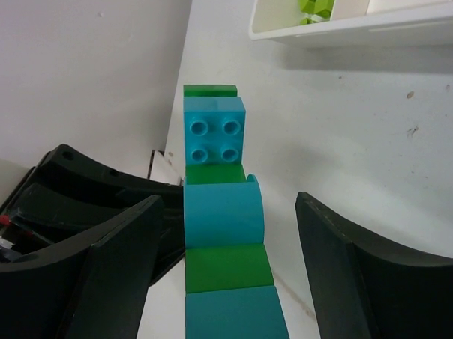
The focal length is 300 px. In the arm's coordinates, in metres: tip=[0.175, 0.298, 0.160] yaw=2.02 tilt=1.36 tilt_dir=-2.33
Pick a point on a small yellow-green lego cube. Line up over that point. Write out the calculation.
Small yellow-green lego cube: at (324, 5)
Going straight down, the gripper lands at: (392, 212)
Error right in the picture ≈ -0.016 m
Error up in the picture ≈ 0.186 m
Picture right, in the arm's axes = (cos(yaw), sin(yaw)) = (cos(2.02), sin(2.02)) = (-0.434, 0.901)
Picture up, in the arm's axes = (-sin(yaw), cos(yaw)) = (-0.901, -0.434)
Move = error right · picture right + error up · picture up = -0.016 · (-0.434, 0.901) + 0.186 · (-0.901, -0.434) = (-0.161, -0.095) m
Goal = tip + move = (0.175, 0.298) + (-0.161, -0.095) = (0.014, 0.203) m
Distance to move = √((-0.161)² + (-0.095)²) = 0.187 m
Lined up before moving (within 0.02 m)? 0.187 ≥ 0.02, so no
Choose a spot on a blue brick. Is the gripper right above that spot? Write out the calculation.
Blue brick: at (214, 120)
Going straight down, the gripper lands at: (392, 212)
Error right in the picture ≈ 0.006 m (as if seen from straight overhead; perspective puts the point's pixel left of the landing spot)
Error up in the picture ≈ 0.038 m
Picture right, in the arm's axes = (cos(yaw), sin(yaw)) = (cos(2.02), sin(2.02)) = (-0.434, 0.901)
Picture up, in the arm's axes = (-sin(yaw), cos(yaw)) = (-0.901, -0.434)
Move = error right · picture right + error up · picture up = 0.006 · (-0.434, 0.901) + 0.038 · (-0.901, -0.434) = (-0.037, -0.011) m
Goal = tip + move = (0.175, 0.298) + (-0.037, -0.011) = (0.138, 0.287) m
Distance to move = √((-0.037)² + (-0.011)²) = 0.039 m
Lined up (within 0.02 m)? 0.039 ≥ 0.02, so no
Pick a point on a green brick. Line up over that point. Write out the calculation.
Green brick: at (234, 267)
Going straight down, the gripper lands at: (392, 212)
Error right in the picture ≈ 0.031 m (as if seen from straight overhead; perspective puts the point's pixel left of the landing spot)
Error up in the picture ≈ -0.030 m
Picture right, in the arm's axes = (cos(yaw), sin(yaw)) = (cos(2.02), sin(2.02)) = (-0.434, 0.901)
Picture up, in the arm's axes = (-sin(yaw), cos(yaw)) = (-0.901, -0.434)
Move = error right · picture right + error up · picture up = 0.031 · (-0.434, 0.901) + (-0.030) · (-0.901, -0.434) = (0.014, 0.041) m
Goal = tip + move = (0.175, 0.298) + (0.014, 0.041) = (0.189, 0.339) m
Distance to move = √(0.014² + 0.041²) = 0.043 m
Lined up before moving (within 0.02 m)? 0.043 ≥ 0.02, so no
